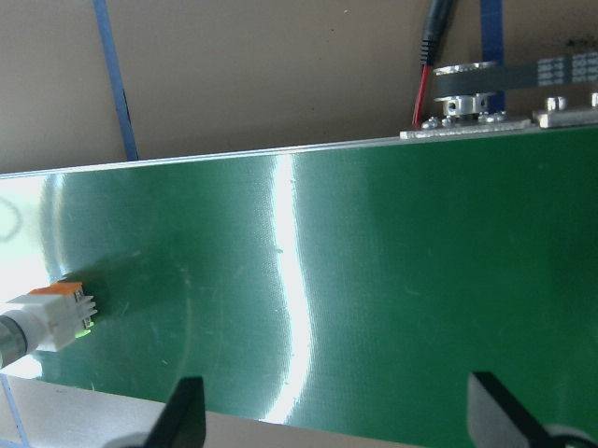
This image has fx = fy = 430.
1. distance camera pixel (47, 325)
24.6 cm
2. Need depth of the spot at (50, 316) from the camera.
24.9 cm
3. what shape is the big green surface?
it's a long rectangle.
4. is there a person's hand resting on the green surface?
no, there's no hand on it.
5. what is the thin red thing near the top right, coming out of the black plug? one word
wire
